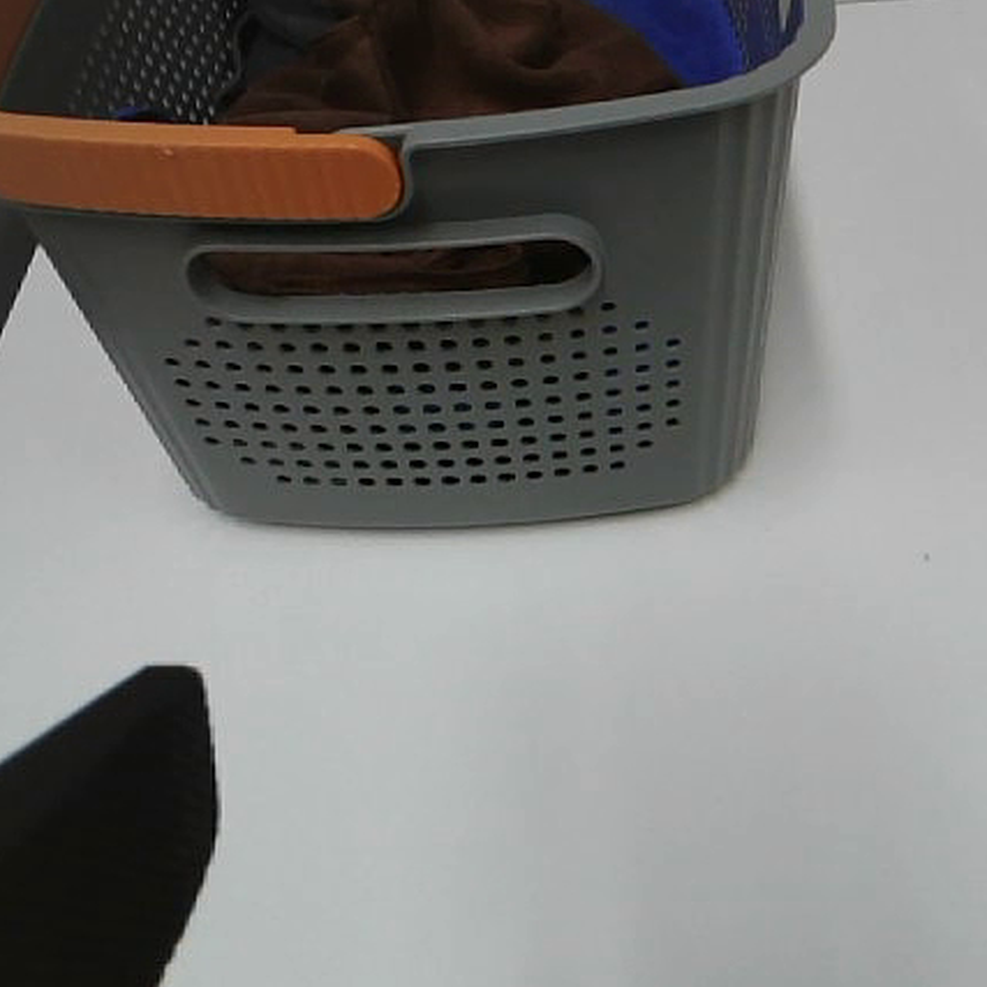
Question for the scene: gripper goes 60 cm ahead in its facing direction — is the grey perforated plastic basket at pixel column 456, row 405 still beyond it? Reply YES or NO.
NO
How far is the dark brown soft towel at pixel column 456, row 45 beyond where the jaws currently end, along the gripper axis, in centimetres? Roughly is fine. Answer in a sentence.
To be level with the dark brown soft towel at pixel column 456, row 45, the gripper must still advance 35 cm.
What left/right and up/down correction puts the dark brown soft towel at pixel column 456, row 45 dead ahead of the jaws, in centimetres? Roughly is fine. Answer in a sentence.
Lining up the fingers on the dark brown soft towel at pixel column 456, row 45 means moving them 5 cm left and 6 cm up.
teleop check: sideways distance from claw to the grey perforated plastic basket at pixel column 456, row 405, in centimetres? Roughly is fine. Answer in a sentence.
The side-to-side move that centers the gripper on the grey perforated plastic basket at pixel column 456, row 405 is 5 cm left.
